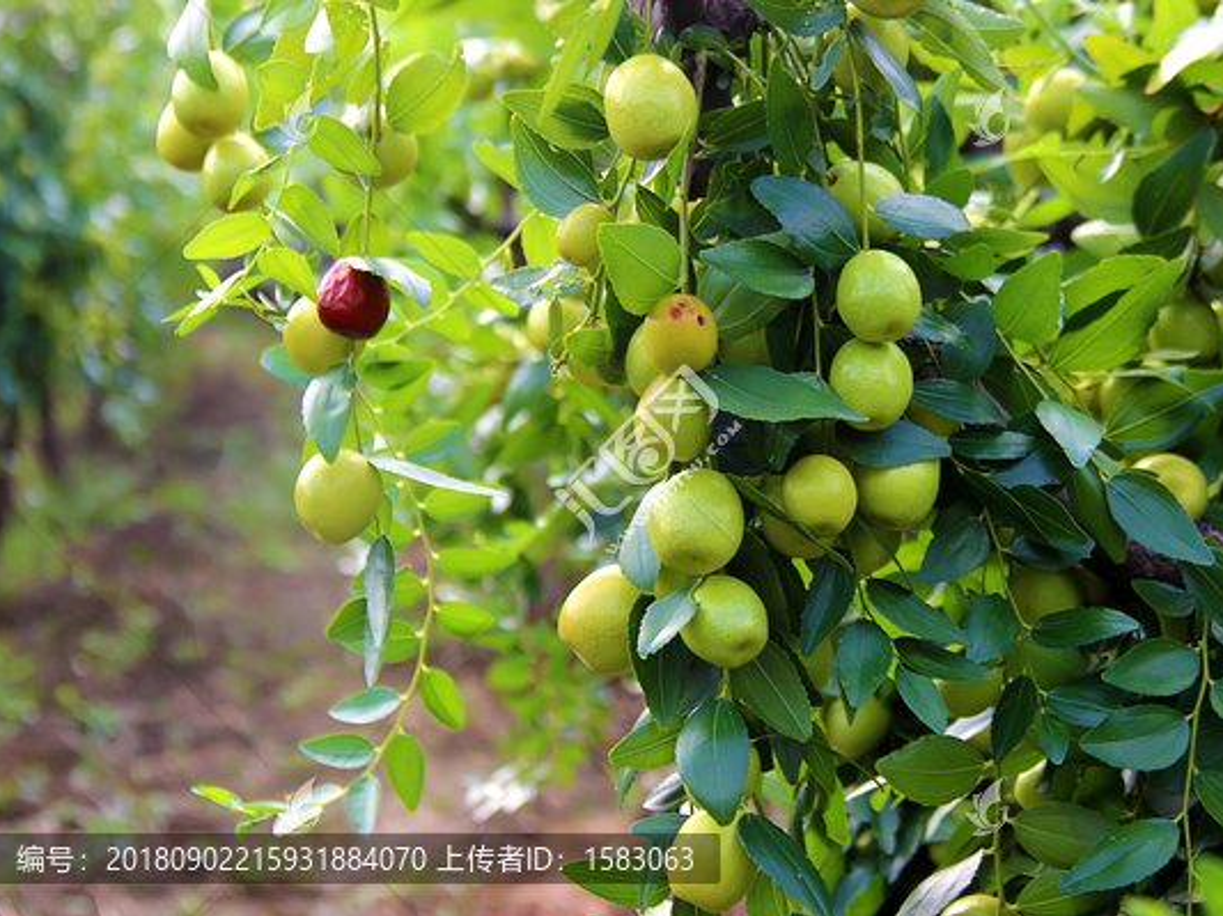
Q1. How far from the green leaf at [772, 393] is the small unripe fruit at [600, 620], in centimeters? Number only.
A1. 8.9

Q2. Give me the longest visible dimension of the small unripe fruit at [600, 620]. (in centimeters) Number only.
A2. 3.1

Q3. Report the longest visible dimension of the green leaf at [772, 393]. (in centimeters) Number only.
A3. 4.5

